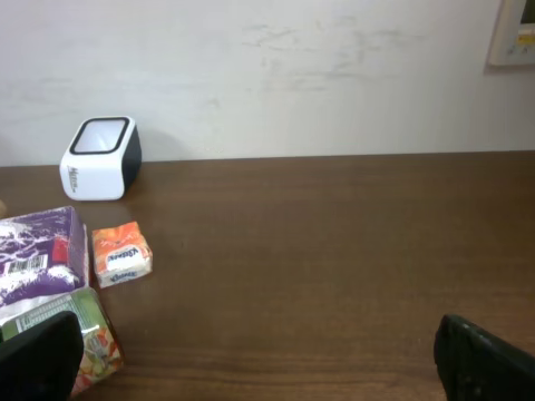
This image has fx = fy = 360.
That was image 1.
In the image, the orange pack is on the left.
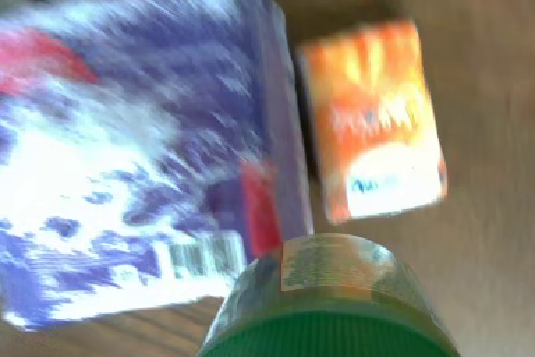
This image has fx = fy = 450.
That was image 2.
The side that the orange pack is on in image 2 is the right.
